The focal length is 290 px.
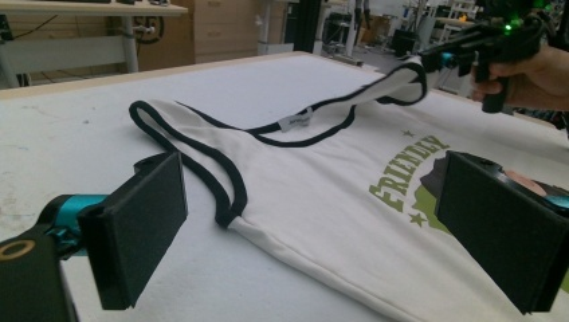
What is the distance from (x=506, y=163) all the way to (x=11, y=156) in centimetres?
47.3

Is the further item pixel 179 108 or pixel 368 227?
pixel 179 108

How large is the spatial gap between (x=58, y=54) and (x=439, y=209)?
186.7 centimetres

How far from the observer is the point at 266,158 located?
26.6 centimetres

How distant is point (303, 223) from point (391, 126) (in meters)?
0.224

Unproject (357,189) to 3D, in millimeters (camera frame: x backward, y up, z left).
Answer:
(-240, -24, -60)

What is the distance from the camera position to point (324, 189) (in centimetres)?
23.5

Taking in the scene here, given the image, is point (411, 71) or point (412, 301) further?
point (411, 71)

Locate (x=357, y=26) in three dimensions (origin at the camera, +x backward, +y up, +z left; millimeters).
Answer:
(-3343, 1555, -839)

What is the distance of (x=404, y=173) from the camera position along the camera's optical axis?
0.271 metres

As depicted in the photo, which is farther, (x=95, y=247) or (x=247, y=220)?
(x=247, y=220)

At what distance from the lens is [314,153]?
285 mm

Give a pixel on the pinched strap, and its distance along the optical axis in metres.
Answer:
(395, 83), 0.343 metres

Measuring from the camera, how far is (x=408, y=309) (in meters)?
0.152

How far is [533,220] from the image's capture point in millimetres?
65

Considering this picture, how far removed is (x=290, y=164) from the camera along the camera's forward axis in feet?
0.862

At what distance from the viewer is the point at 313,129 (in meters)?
0.334

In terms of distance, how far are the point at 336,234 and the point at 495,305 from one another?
9.6cm
